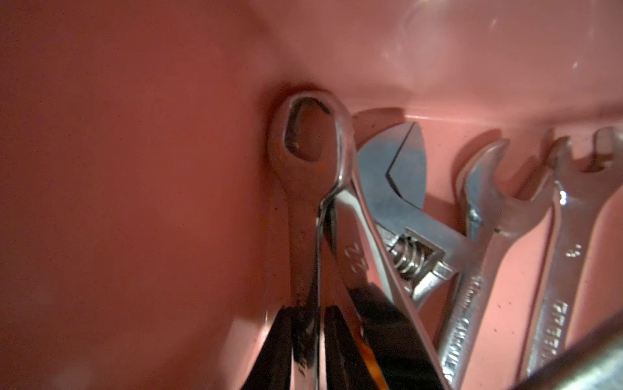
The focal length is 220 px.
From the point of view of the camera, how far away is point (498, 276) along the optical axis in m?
0.09

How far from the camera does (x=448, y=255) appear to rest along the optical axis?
0.08m

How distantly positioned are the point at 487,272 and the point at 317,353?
73 millimetres

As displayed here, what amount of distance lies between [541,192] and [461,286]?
4.5 cm

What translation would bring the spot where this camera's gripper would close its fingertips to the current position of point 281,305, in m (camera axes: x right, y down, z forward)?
(-0.013, -0.002, 0.005)

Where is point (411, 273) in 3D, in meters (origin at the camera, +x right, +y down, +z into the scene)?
(0.040, 0.029, 0.085)

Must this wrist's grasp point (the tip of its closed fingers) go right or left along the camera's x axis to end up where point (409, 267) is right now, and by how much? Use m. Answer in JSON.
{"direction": "right", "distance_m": 0.039}

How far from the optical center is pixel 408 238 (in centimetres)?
8.1

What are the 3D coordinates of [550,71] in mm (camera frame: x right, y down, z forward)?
(72, -34, 64)

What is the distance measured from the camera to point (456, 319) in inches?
3.42

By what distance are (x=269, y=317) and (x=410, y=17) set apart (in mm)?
114

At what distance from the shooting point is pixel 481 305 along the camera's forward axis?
3.42 inches

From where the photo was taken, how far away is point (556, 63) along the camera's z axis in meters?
0.06

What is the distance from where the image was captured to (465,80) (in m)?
0.07

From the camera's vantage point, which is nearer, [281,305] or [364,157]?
[364,157]

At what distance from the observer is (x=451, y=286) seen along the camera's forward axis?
88 mm

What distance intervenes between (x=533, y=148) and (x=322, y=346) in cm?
10.7

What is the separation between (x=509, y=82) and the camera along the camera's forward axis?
7.0cm

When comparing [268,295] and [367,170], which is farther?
[268,295]

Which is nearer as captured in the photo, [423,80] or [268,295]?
[423,80]

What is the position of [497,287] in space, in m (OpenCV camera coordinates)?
(0.081, 0.038, 0.094)

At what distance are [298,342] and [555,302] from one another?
10.9 cm

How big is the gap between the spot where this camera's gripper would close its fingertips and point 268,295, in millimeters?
20
